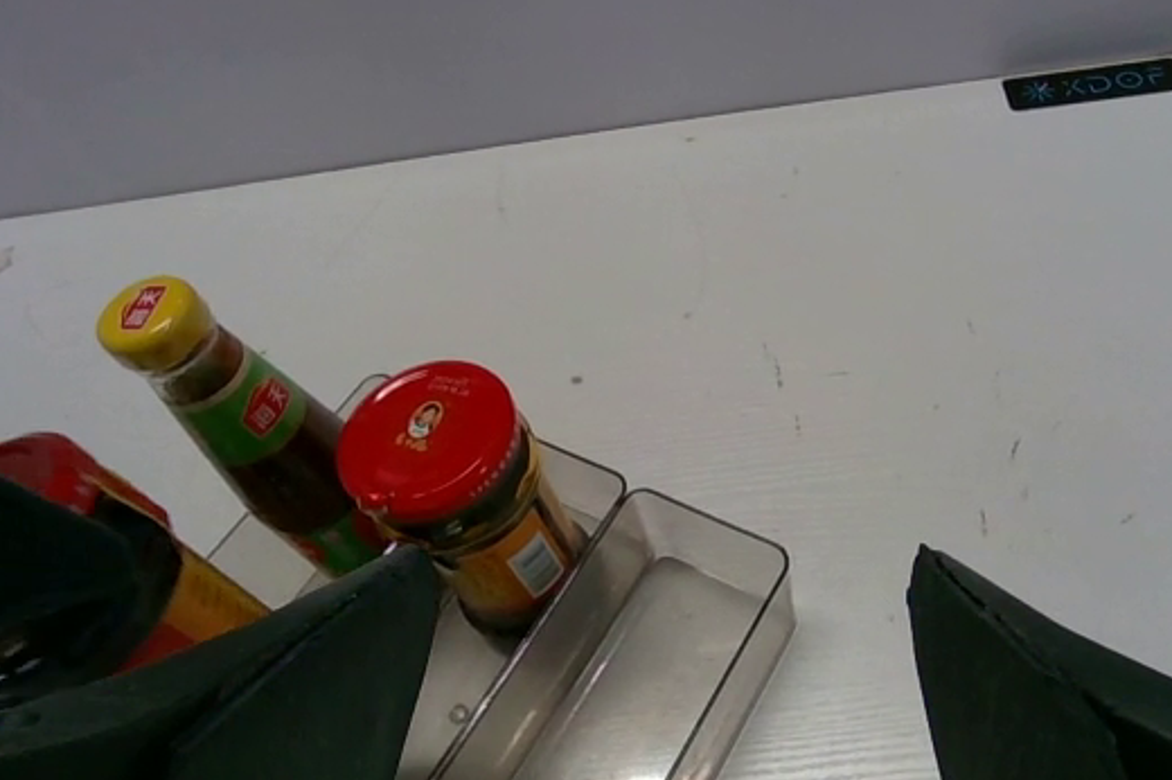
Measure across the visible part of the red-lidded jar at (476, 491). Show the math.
Real span ≈ 10.7 cm
Edge pixels: (375, 390), (563, 578)
Span in the image = √((563 − 375)² + (578 − 390)²) = 266 px
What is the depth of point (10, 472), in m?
0.213
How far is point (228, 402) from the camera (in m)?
0.305
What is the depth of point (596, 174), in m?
0.584
